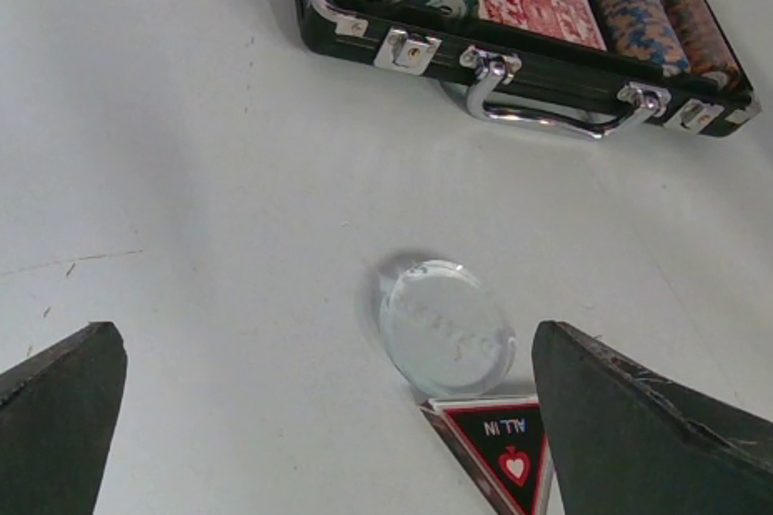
**Question:** How far do I need to slide sideways to line up with the case handle? Give it in millimeters. Just the number. Use signs: + is right.
**Answer:** 84

**Question:** The case handle: still ahead of the fingertips after they advance 330mm in the direction they face? Write 1 for yes and 0 for no.
**Answer:** 0

**Question:** The silver latch at [408, 50] sits on which side of the fingers, left or right?
**Answer:** right

